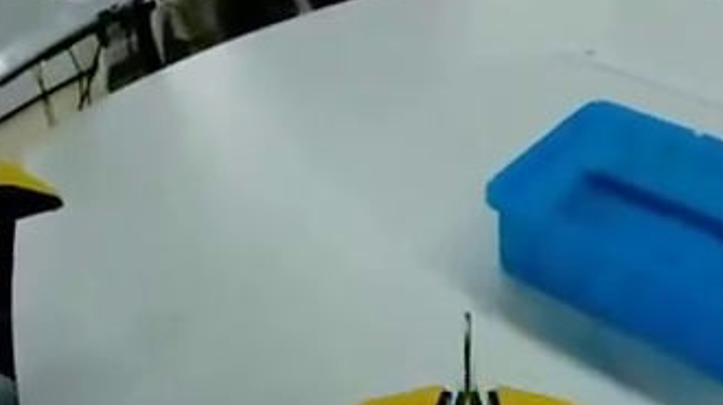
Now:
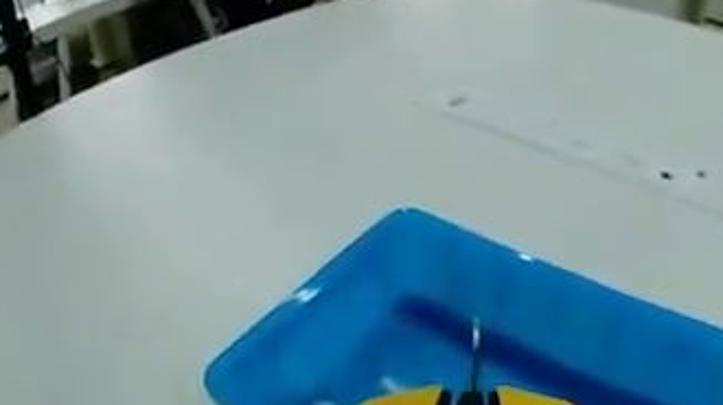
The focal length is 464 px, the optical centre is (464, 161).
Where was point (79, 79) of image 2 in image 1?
[171, 51]
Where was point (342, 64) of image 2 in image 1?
[478, 23]
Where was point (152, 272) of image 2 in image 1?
[356, 167]
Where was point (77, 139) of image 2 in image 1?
[231, 78]
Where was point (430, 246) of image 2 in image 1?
[613, 129]
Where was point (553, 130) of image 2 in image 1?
[668, 77]
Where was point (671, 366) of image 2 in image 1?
out of view
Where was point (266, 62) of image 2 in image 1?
[405, 20]
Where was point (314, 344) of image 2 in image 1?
[538, 192]
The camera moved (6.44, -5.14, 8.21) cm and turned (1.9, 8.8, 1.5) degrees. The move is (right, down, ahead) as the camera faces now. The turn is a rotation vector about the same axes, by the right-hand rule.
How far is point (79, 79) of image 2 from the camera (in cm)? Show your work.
Same point in image 1: (171, 51)
Lens distortion: too large to triangulate
Estimated depth: about 148.3 cm
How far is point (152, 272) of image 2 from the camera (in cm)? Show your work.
Same point in image 1: (356, 167)
Lens distortion: too large to triangulate
Estimated depth: about 23.4 cm
